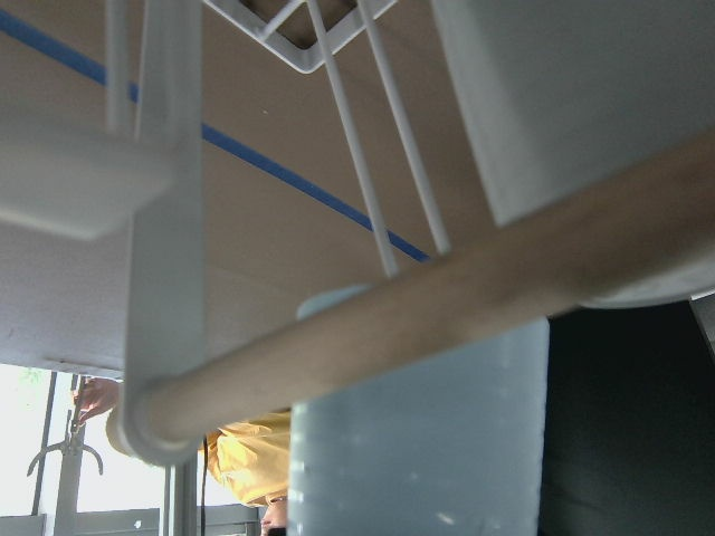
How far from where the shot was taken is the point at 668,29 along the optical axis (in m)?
0.083

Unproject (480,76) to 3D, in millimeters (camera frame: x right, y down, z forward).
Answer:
(26, -41, 110)

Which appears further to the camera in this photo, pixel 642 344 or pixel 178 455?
pixel 642 344

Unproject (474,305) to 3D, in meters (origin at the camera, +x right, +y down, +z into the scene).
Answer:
(0.015, 0.005, 0.066)

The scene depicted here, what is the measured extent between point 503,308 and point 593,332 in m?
0.449

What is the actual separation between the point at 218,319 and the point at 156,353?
0.380m

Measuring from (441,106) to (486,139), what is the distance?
0.176 metres

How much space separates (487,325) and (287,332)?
34 millimetres

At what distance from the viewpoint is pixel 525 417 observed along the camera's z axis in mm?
111

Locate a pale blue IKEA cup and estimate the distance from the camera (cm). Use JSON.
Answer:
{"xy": [413, 447], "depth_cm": 10.1}

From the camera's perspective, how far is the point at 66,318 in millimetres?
441

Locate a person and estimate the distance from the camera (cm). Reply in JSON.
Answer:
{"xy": [245, 458], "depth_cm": 153.5}

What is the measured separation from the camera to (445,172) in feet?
1.071

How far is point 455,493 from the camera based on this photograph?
10.0cm

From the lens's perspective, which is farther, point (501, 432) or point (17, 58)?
point (17, 58)

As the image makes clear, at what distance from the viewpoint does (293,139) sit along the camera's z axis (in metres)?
0.283

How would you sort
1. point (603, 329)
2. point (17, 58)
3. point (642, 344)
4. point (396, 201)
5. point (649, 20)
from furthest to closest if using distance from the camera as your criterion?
1. point (603, 329)
2. point (642, 344)
3. point (396, 201)
4. point (17, 58)
5. point (649, 20)

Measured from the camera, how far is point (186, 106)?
6.08 inches

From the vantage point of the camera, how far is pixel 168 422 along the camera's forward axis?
4.00 inches
